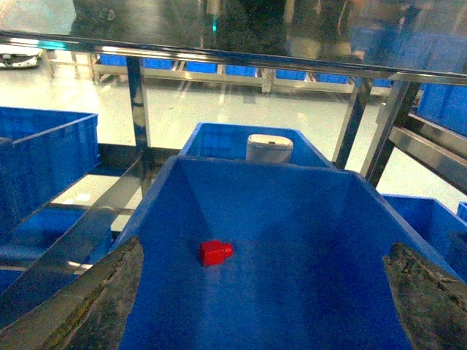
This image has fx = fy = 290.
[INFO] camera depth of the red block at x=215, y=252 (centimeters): 51.8
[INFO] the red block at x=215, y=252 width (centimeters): 4.4
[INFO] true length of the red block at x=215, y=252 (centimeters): 6.2
